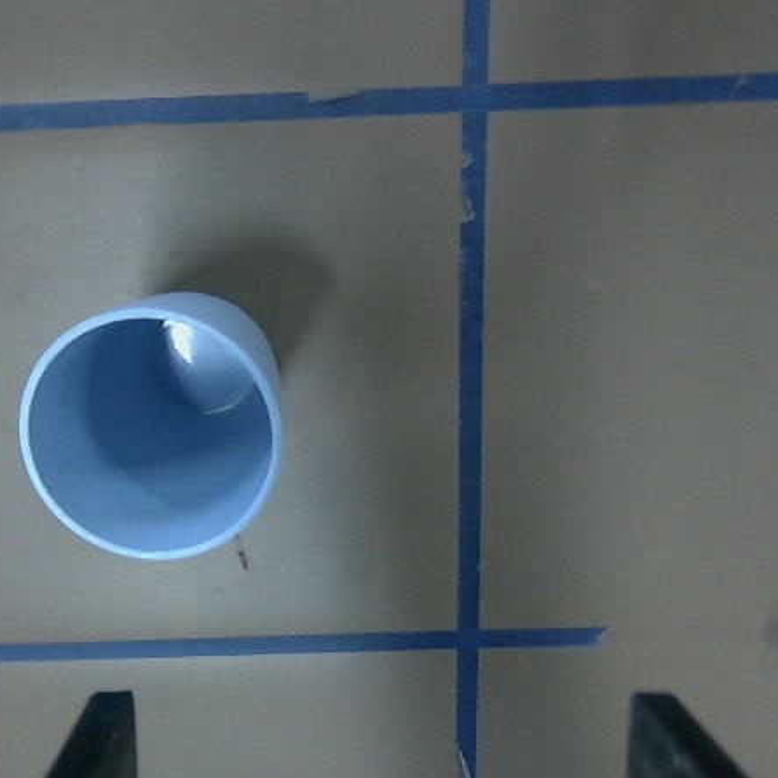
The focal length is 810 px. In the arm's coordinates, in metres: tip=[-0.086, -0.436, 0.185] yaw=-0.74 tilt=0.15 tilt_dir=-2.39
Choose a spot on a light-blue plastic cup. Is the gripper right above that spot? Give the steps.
Light-blue plastic cup: at (152, 405)
Where the gripper would land: (349, 434)
Offset right in the image ≈ -0.083 m
Offset up in the image ≈ 0.018 m
Image right, in the arm's axes = (cos(yaw), sin(yaw)) = (cos(-0.74), sin(-0.74)) = (0.738, -0.674)
Image up, in the arm's axes = (-sin(yaw), cos(yaw)) = (0.674, 0.738)
Move = offset right × image right + offset up × image up = -0.083 × (0.738, -0.674) + 0.018 × (0.674, 0.738) = (-0.049, 0.069) m
Goal = tip + move = (-0.086, -0.436) + (-0.049, 0.069) = (-0.135, -0.367) m
Distance to move = √((-0.049)² + 0.069²) = 0.085 m
Lined up (within 0.02 m)? 0.085 ≥ 0.02, so no
